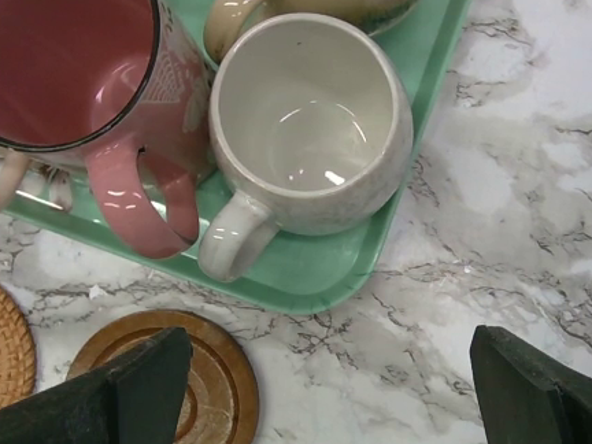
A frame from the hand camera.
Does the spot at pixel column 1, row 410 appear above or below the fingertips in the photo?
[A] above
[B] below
B
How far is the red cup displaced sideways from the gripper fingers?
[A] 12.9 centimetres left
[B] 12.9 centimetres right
A
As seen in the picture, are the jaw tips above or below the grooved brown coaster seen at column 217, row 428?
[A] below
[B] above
B
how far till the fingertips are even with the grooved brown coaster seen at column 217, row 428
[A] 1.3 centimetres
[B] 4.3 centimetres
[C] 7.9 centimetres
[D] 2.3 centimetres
B
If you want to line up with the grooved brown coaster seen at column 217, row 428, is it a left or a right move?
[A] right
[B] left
B
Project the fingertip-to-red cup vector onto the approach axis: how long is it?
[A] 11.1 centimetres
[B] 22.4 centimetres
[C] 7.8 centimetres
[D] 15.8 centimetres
D
